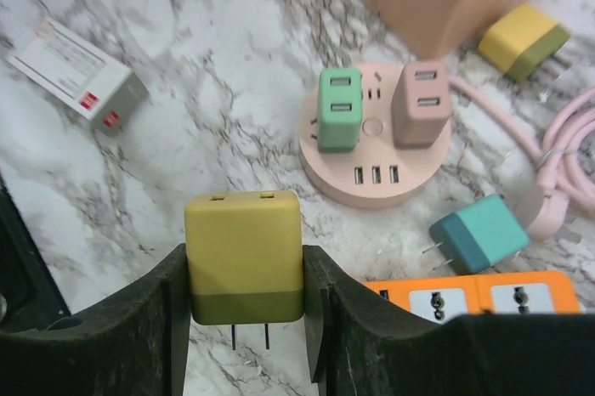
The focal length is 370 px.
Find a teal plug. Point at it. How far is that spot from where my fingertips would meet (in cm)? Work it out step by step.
Where the fingertips would meet: at (250, 252), depth ≈ 14.9 cm
Teal plug: at (478, 232), depth ≈ 24.0 cm
Ahead = object depth - fingertip depth = 24.0 - 14.9 = 9.1 cm
Right of the fingertips ≈ 14.5 cm
Down from the fingertips ≈ -0.1 cm
Total distance = sqrt(ahead^2 + right^2 + down^2) = sqrt(9.1^2 + 14.5^2 + (-0.1)^2) = 17.1 cm
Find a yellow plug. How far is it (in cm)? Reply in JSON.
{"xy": [244, 246], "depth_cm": 12.1}
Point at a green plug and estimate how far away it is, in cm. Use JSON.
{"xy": [341, 110], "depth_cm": 22.3}
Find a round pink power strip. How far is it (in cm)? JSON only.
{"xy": [345, 179], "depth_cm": 25.8}
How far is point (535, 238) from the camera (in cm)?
23.9
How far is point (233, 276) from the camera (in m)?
0.123
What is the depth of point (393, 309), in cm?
8.2
